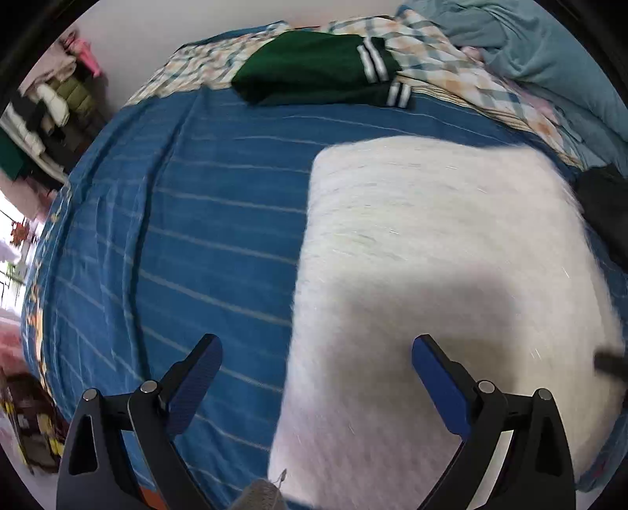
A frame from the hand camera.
Along the viewing direction, how far away is pixel <198, 176> (cm)?
Answer: 32.5 cm
Okay, pixel <173, 312> versus pixel <388, 101>: which one's closer to the camera?
Answer: pixel <173, 312>
what is distance between pixel <173, 312> and pixel <178, 184>
[cm]
Answer: 20.9 cm
How far away does pixel <178, 184> sit from the point where this was shot (cm)?
Answer: 32.5 cm
Which is further off, pixel <183, 97> or pixel <111, 243>?
Answer: pixel <183, 97>
I'm wondering how far pixel <183, 97> is from pixel <388, 101>. [cm]
Answer: 50.8 cm
How far is pixel <130, 217> from where the picture was taken (cm)?
Answer: 31.0 cm
